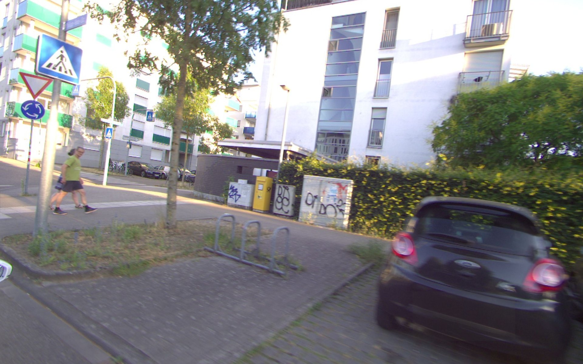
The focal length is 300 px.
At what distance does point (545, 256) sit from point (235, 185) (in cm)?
1038

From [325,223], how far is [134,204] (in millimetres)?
6334

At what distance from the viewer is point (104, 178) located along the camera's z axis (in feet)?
76.6

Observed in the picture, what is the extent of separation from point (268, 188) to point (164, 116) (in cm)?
1381

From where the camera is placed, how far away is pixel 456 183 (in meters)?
7.97

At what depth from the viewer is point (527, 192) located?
7176 mm

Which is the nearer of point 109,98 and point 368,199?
point 368,199

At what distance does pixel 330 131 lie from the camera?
67.9 ft

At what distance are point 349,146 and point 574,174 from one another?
13011 millimetres

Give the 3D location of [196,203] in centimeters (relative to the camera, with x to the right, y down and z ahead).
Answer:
(-383, 51, 1184)

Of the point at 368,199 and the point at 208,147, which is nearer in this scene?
the point at 368,199

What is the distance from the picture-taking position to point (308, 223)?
9782mm

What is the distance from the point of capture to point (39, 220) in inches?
262

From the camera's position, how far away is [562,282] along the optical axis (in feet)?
8.13

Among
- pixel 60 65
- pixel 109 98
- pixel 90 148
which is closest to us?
pixel 60 65

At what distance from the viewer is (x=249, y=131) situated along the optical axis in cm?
5591

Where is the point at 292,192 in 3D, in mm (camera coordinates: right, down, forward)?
(-19, 63, 10427)

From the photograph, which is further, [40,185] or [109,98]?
[109,98]

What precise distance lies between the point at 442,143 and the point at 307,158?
17.2 feet

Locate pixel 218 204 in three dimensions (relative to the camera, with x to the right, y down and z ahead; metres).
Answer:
(-3.12, 0.57, 12.53)

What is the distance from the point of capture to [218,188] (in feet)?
42.6

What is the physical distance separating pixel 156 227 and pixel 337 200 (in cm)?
529

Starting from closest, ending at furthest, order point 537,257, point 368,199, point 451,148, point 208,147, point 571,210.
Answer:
point 537,257, point 571,210, point 368,199, point 451,148, point 208,147
